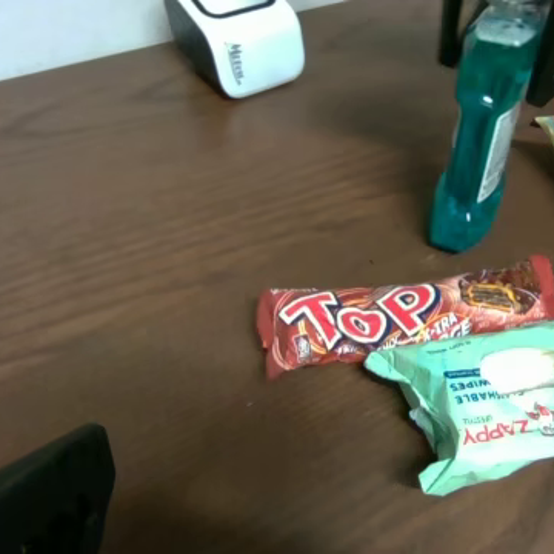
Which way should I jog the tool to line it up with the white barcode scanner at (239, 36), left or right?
left
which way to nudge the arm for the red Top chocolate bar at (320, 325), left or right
left
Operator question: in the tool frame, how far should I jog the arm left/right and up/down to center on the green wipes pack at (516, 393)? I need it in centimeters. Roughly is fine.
right by 7 / down by 7
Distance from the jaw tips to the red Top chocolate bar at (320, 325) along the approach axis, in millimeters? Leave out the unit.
148
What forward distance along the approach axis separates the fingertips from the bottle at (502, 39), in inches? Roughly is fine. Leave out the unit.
7
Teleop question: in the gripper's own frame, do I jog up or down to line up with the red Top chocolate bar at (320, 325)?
down
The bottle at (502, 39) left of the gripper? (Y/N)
N
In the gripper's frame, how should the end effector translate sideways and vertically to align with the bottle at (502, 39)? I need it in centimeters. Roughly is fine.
right by 7 / up by 7
